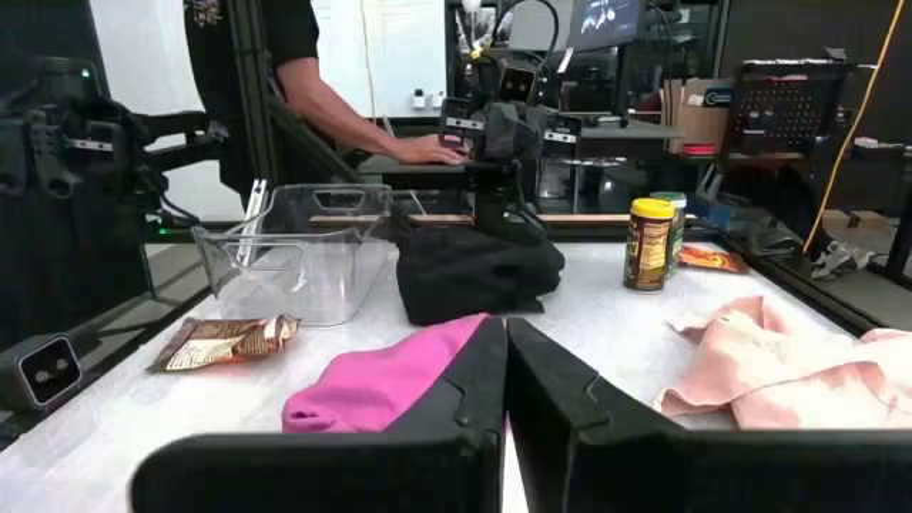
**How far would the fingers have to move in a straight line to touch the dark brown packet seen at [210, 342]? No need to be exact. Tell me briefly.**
About 44 centimeters straight-line.

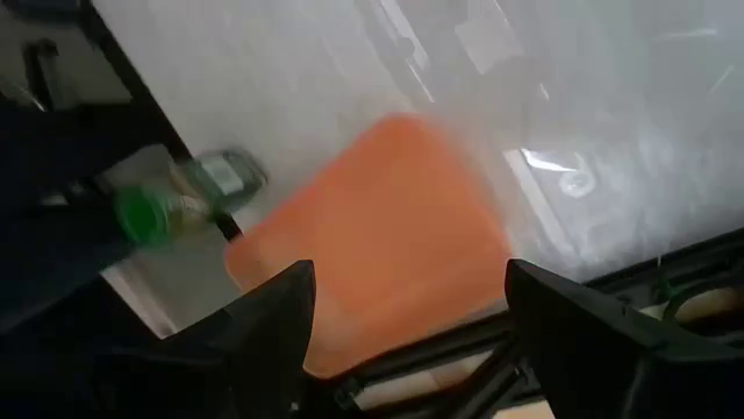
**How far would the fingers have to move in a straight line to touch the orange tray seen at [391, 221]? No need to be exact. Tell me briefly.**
About 21 centimeters straight-line.

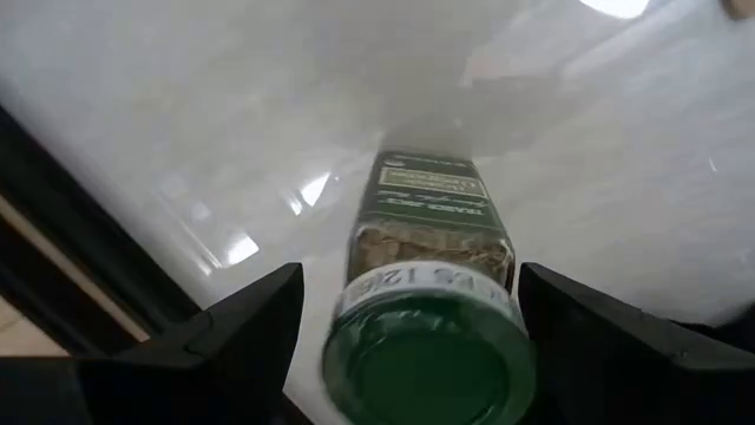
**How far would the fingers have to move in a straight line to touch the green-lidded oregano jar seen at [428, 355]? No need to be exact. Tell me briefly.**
About 4 centimeters straight-line.

